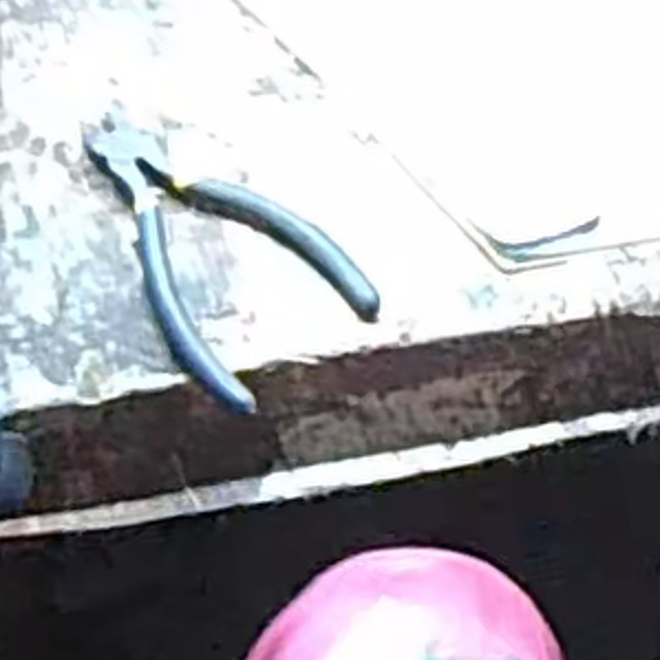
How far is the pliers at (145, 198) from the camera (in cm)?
53.7
